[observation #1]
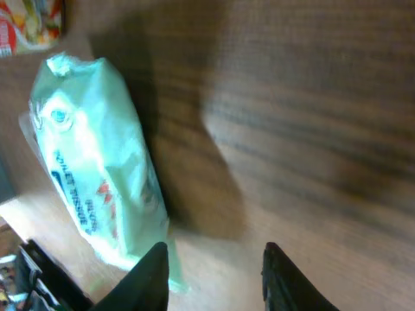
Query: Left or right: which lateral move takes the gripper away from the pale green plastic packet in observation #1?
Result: right
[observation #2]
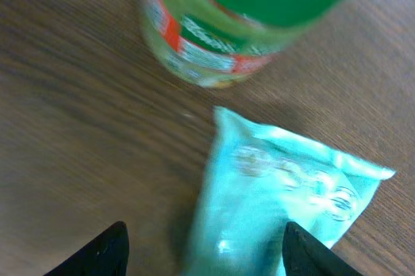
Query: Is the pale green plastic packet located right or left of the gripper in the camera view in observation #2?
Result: right
